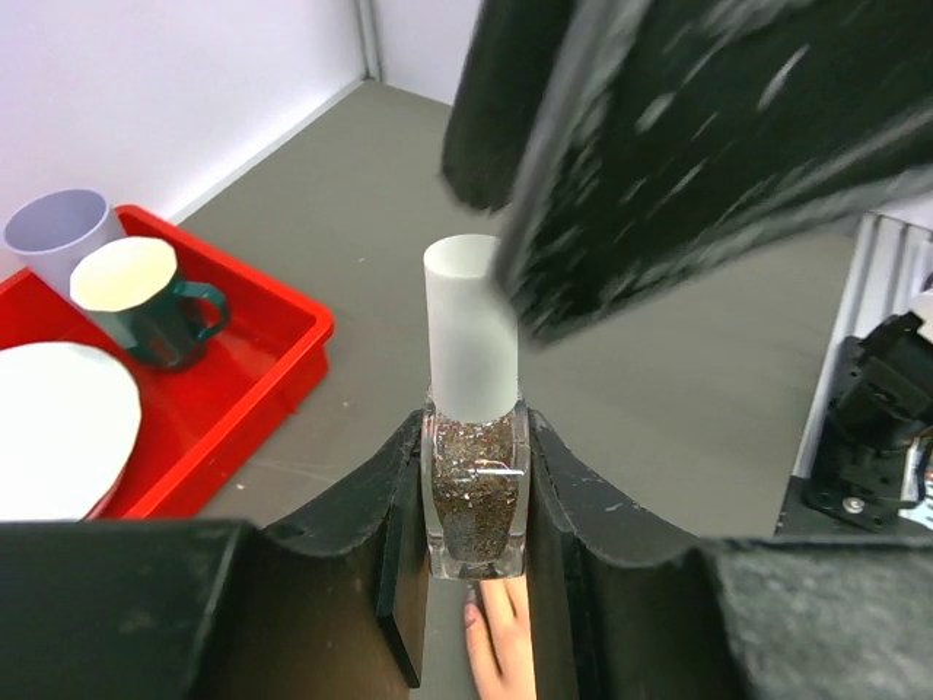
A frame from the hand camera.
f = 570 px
If you traced a finger across the picture starting from its right side, would it hit the frosted white cap near (471,324) after the green mug? Format: JSON
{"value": "no"}

Stretching a string straight from the camera to each, which of the green mug or the frosted white cap near (471,324) needs more string? Format: JSON
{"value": "the green mug"}

If your gaze crosses the photo side to side and lands on the frosted white cap near (471,324) later than the green mug, which edge is it heading toward, right or left? Format: JSON
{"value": "right"}

Tapping the red tray near (182,422) on its right edge sends it which way, away from the centre or toward the centre of the image? Format: JSON
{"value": "away from the centre"}

In photo terms, if a rope tied to the red tray near (182,422) is pulled rightwards, does the red tray near (182,422) move away from the centre or toward the centre? Format: JSON
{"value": "toward the centre"}

